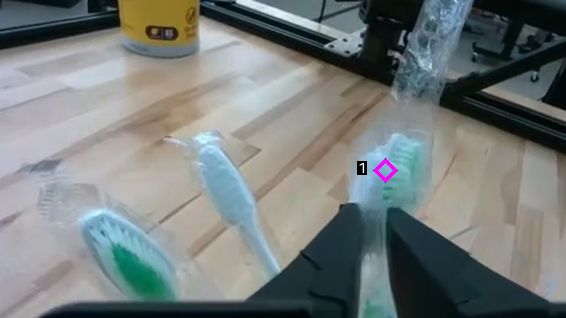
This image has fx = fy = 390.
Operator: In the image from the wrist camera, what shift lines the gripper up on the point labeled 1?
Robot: 0.005 m right, 0.007 m up.
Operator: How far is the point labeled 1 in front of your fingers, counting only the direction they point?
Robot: 0.021 m.
